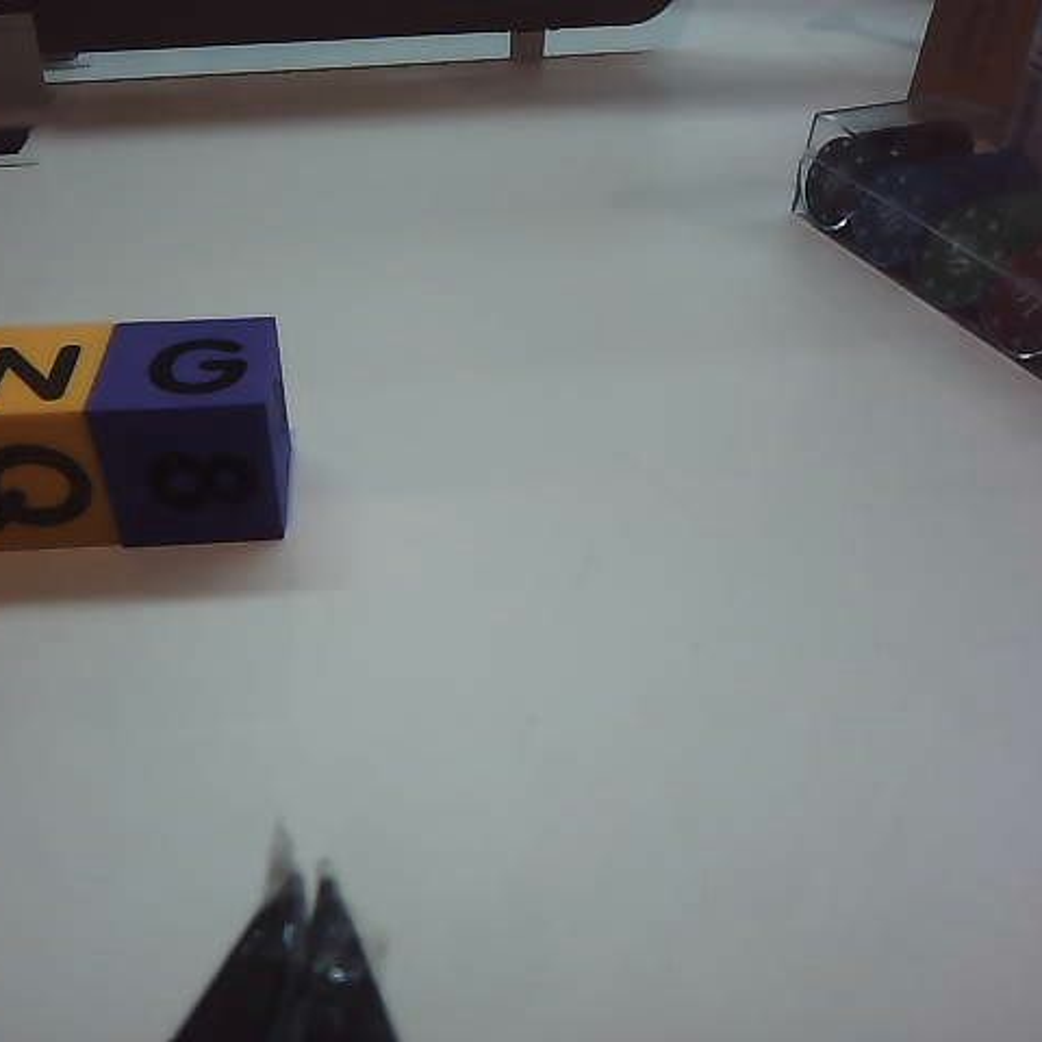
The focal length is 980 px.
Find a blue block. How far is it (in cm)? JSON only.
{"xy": [185, 402], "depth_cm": 27.8}
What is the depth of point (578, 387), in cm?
37.3
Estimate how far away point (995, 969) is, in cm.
20.0
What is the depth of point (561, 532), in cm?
30.8
